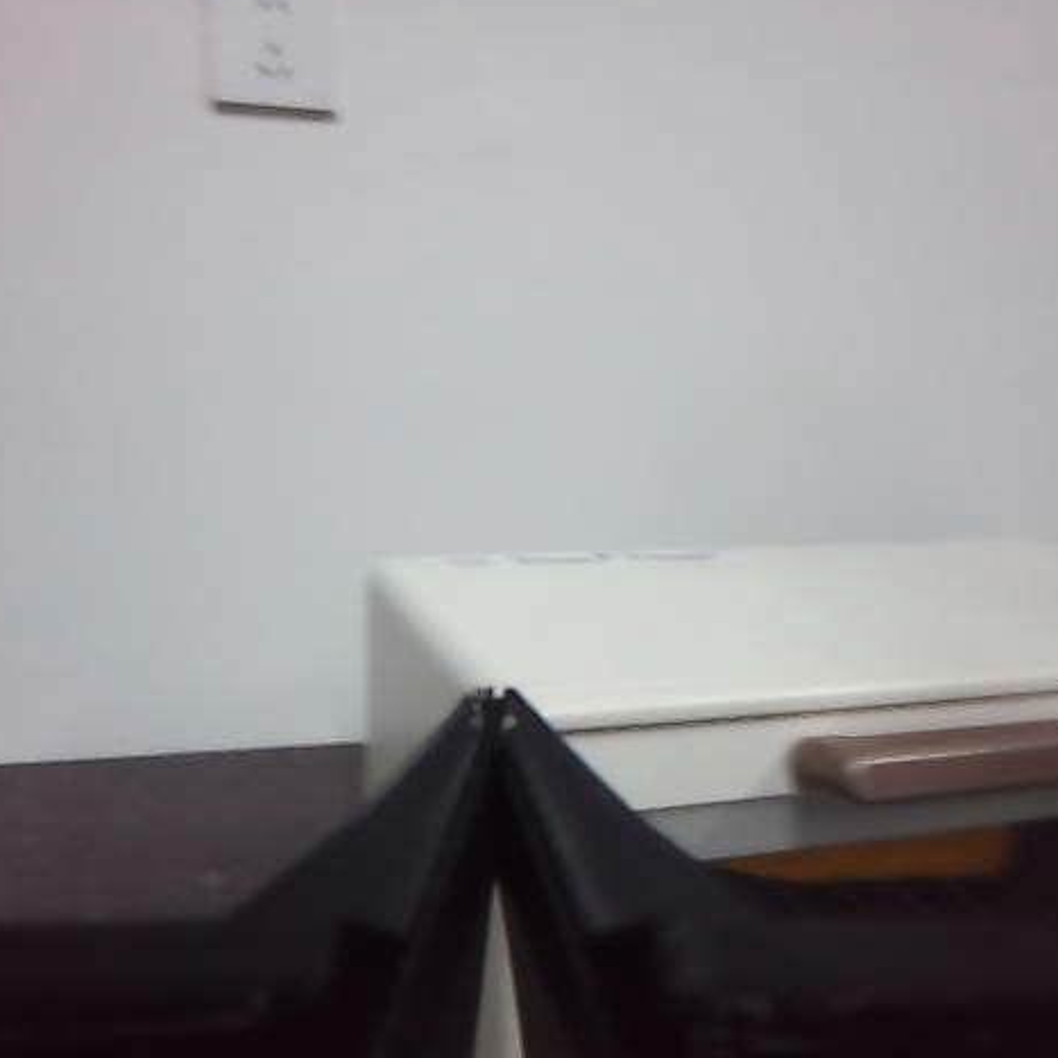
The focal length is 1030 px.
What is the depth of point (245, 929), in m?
0.060
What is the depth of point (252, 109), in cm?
67.4
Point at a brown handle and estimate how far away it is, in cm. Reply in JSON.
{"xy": [1016, 753], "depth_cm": 27.4}
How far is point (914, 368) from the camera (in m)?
0.814
